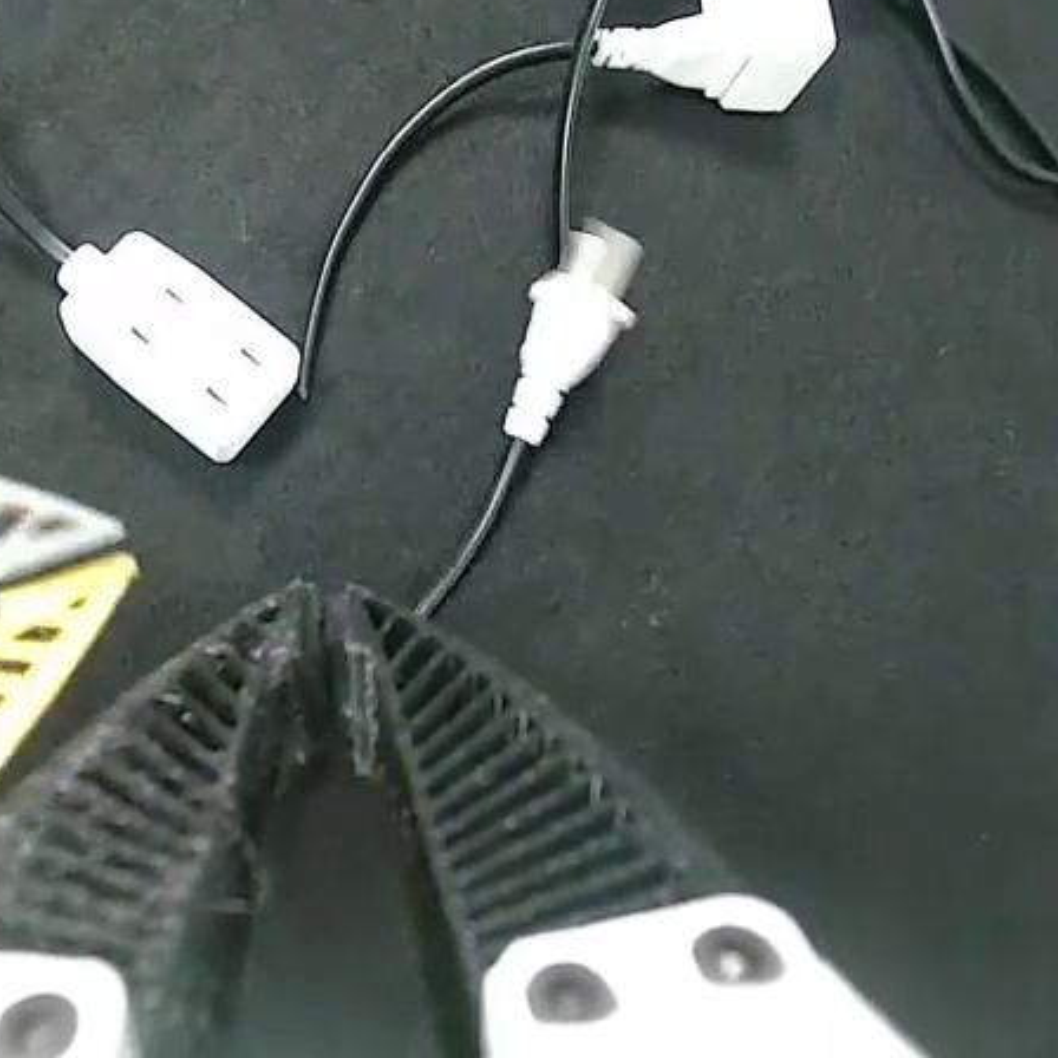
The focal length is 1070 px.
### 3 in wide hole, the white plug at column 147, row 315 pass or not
Yes

